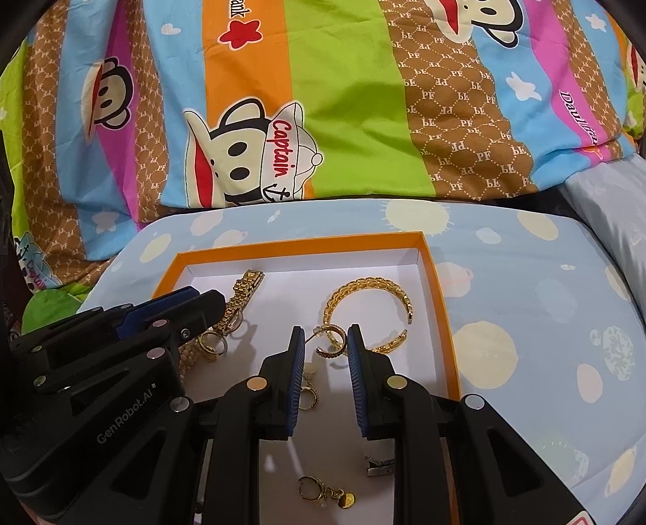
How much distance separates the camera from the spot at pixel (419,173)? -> 29.8 centimeters
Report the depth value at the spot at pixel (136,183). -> 39.7 centimeters
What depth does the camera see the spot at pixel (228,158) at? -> 31.9 centimeters
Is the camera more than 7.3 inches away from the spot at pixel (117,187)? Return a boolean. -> True
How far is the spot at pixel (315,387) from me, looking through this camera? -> 13.6 centimeters
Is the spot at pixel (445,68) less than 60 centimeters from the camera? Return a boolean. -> True
